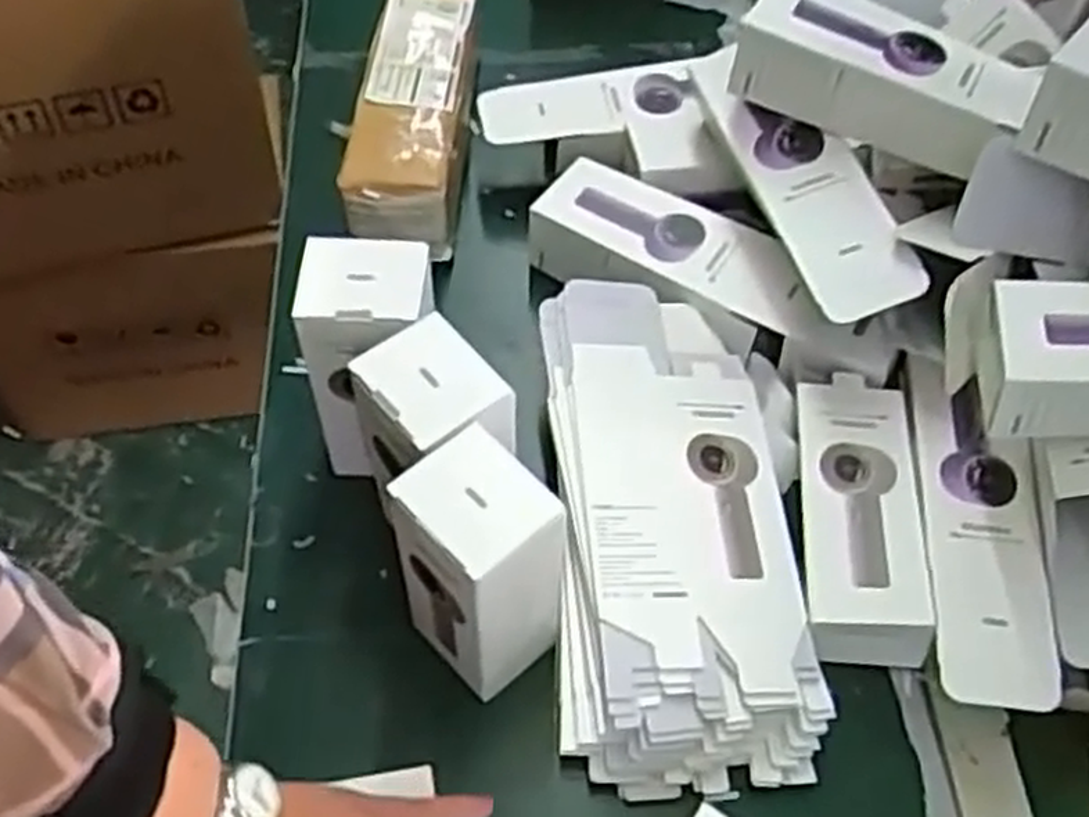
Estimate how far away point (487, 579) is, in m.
0.56
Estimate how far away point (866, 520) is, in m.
0.64
